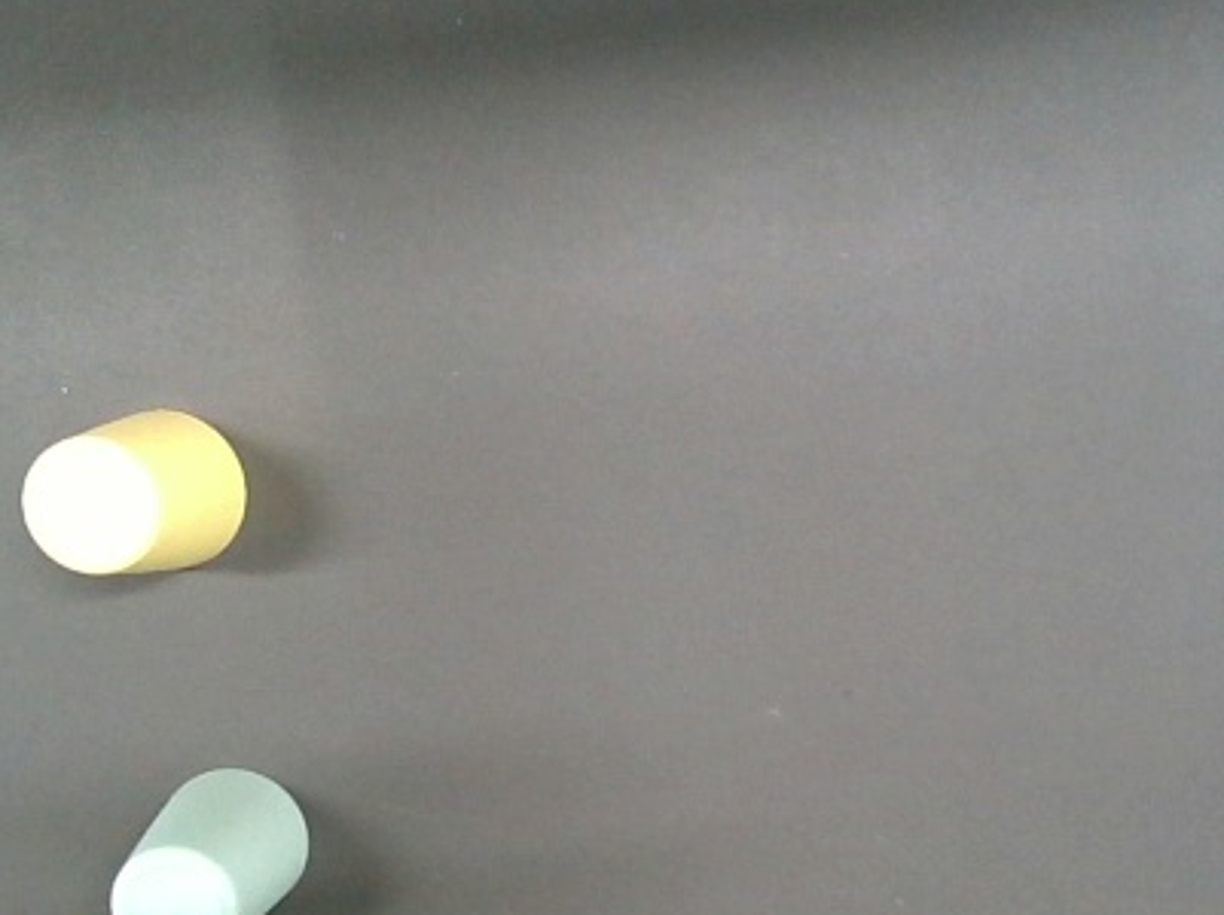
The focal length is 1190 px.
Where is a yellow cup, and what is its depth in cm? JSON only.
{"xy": [141, 495], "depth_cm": 48.3}
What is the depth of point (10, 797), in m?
0.59
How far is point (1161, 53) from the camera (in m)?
0.54
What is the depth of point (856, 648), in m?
0.59
